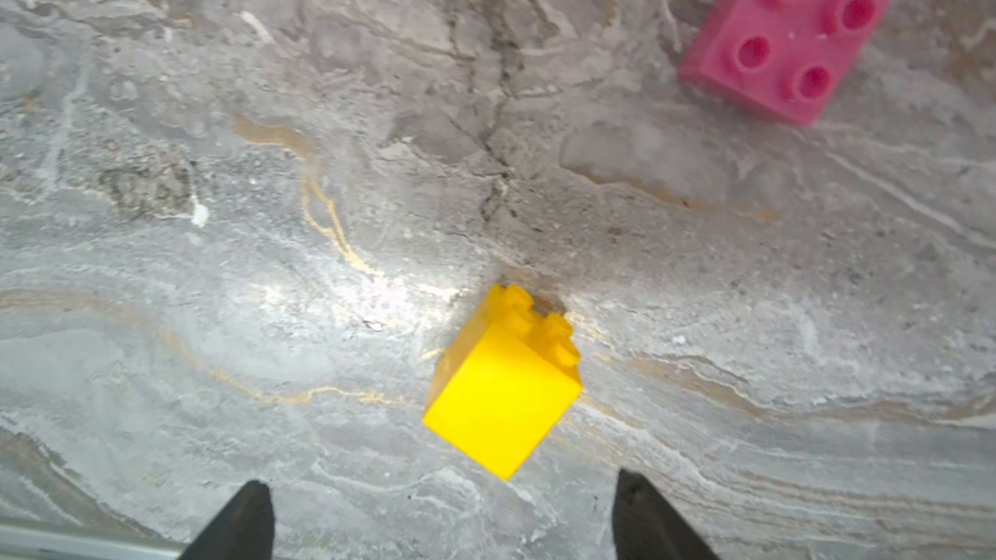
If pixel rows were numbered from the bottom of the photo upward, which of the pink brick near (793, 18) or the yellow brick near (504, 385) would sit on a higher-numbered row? the pink brick
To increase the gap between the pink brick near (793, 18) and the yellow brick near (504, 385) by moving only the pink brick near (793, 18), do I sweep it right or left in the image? right
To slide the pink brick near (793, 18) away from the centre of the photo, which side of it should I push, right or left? left
